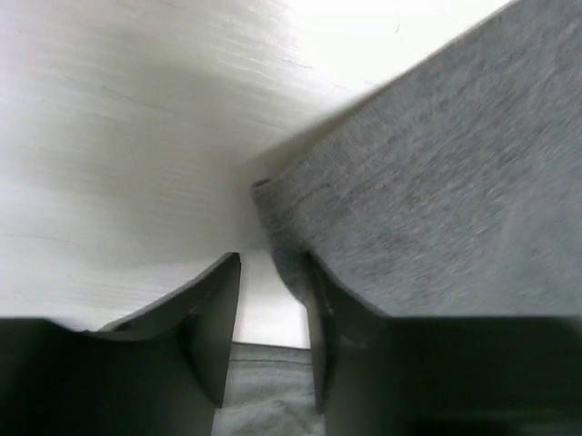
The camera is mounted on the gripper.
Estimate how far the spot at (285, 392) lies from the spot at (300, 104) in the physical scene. roughly 20.8 centimetres
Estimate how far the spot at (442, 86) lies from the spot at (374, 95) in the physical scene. roughly 2.3 centimetres
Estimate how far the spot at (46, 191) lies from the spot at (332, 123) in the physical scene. roughly 10.0 centimetres
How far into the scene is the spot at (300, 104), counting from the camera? roughly 11.6 centimetres
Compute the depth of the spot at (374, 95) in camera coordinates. roughly 11.8 centimetres
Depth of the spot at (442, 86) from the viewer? roughly 11.7 centimetres
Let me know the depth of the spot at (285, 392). roughly 25.0 centimetres
